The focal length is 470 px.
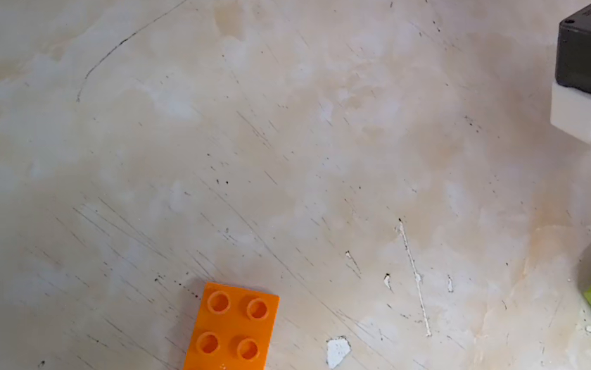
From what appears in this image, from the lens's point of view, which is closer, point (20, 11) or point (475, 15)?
point (20, 11)

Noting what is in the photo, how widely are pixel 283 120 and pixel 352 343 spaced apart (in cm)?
11.1

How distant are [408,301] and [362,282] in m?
0.025

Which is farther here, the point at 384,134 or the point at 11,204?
the point at 384,134

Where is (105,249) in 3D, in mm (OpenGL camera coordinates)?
(-77, -27, -232)

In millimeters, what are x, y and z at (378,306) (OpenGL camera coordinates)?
(42, -56, -231)

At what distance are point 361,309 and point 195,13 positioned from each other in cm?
16.3

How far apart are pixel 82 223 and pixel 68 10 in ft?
0.315

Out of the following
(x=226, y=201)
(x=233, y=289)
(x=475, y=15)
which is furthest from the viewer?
(x=475, y=15)

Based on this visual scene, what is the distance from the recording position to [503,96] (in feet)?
0.885

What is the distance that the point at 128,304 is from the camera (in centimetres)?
22.6

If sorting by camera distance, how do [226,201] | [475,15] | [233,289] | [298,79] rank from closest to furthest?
[233,289] < [226,201] < [298,79] < [475,15]

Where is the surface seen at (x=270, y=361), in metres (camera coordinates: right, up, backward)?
(-0.009, -0.075, -0.222)

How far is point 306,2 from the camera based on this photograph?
10.84 inches

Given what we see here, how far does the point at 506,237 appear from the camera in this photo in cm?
24.5

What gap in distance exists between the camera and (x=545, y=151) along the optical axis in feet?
0.858

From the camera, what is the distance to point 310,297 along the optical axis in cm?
23.1

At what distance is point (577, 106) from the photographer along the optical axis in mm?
178

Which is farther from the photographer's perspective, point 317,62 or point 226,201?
point 317,62

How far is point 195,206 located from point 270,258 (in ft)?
0.133

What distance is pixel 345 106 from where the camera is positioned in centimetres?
26.0

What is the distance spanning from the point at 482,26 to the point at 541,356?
19.0cm

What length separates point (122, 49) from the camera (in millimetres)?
259
